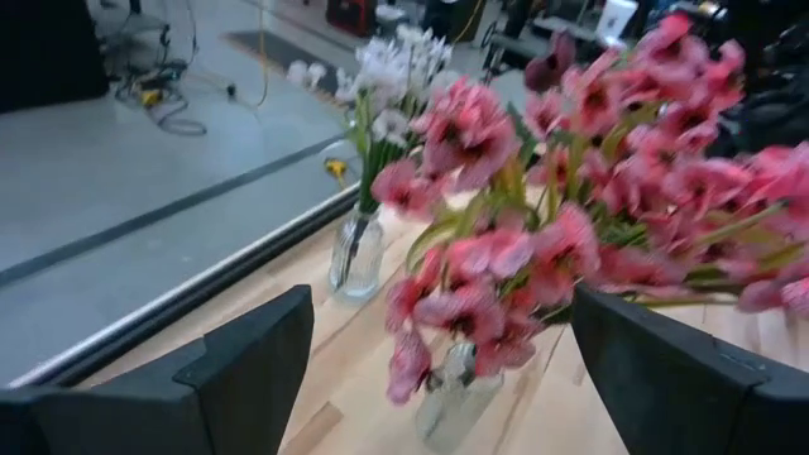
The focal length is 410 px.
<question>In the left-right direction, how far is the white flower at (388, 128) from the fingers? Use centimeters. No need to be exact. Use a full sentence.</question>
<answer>With respect to the gripper tips, the lateral displacement of the white flower at (388, 128) is 3 centimeters left.</answer>
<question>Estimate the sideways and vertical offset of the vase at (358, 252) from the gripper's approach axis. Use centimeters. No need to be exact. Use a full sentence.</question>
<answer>To center the vase at (358, 252) on the tool axis, the gripper moves 7 centimeters left and 13 centimeters down.</answer>
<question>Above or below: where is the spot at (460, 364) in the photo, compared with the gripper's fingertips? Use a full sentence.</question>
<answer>The spot at (460, 364) appears below the gripper's fingertips in the photo.</answer>
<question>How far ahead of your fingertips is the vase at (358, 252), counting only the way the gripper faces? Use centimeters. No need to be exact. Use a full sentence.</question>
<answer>Depth-wise, along the approach, the vase at (358, 252) lies in front of the fingers by 35 centimeters.</answer>
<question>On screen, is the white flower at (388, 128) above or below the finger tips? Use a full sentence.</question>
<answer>In the shot, the white flower at (388, 128) is above the finger tips.</answer>
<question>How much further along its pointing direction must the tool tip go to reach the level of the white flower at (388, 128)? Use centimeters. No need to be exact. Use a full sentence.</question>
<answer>The forward distance from the fingertips along the gripper's pointing direction to the white flower at (388, 128) is 26 centimeters.</answer>
